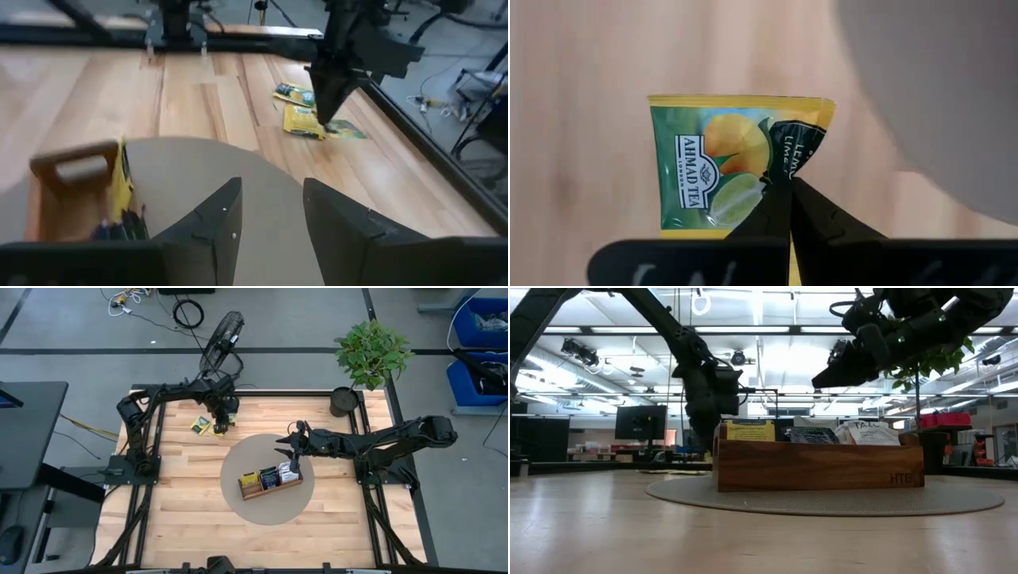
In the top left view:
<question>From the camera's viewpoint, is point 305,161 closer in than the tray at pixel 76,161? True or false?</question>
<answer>false</answer>
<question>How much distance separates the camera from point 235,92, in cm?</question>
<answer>About 45.3 cm.</answer>
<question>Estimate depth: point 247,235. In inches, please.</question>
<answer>10.2 in, roughly.</answer>
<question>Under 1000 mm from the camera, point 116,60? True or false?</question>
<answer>true</answer>
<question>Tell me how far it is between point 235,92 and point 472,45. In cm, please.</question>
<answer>The distance is about 463.7 cm.</answer>
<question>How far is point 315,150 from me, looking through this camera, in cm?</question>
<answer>Estimated at 36.6 cm.</answer>
